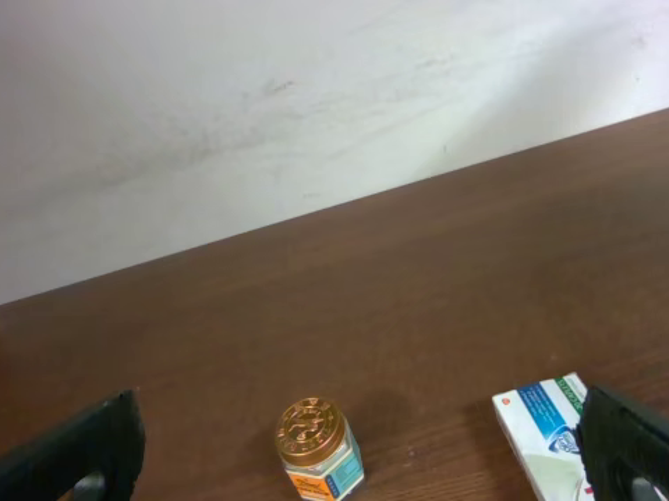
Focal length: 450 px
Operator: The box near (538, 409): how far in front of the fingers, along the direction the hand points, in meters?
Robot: Around 0.112 m to go.
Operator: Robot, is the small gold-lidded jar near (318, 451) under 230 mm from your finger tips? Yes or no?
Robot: Yes.
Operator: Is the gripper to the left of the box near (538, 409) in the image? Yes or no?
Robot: Yes.
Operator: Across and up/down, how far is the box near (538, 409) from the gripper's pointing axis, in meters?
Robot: Go 0.095 m to the right and 0.113 m down.
